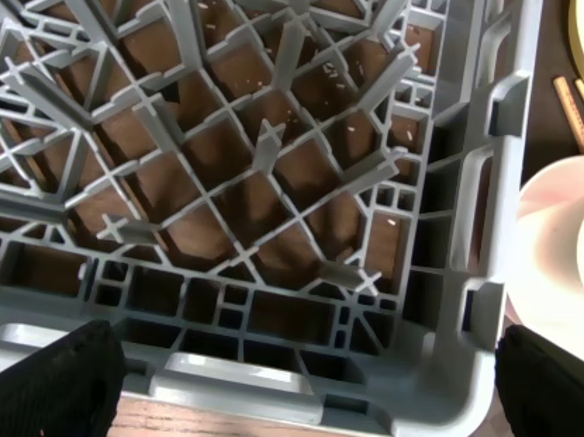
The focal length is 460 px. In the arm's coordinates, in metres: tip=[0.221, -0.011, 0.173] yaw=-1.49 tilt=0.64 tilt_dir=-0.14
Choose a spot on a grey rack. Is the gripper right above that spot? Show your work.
Grey rack: at (341, 344)
Where the gripper would land: (257, 291)
Error right in the picture ≈ 0.050 m
Error up in the picture ≈ -0.031 m
Picture right, in the arm's axes = (cos(yaw), sin(yaw)) = (cos(-1.49), sin(-1.49)) = (0.081, -0.997)
Picture up, in the arm's axes = (-sin(yaw), cos(yaw)) = (0.997, 0.081)
Move = error right × picture right + error up × picture up = 0.050 × (0.081, -0.997) + (-0.031) × (0.997, 0.081) = (-0.027, -0.052) m
Goal = tip + move = (0.221, -0.011) + (-0.027, -0.052) = (0.194, -0.063) m
Distance to move = √((-0.027)² + (-0.052)²) = 0.059 m
Lined up (within 0.02 m)? 0.059 ≥ 0.02, so no
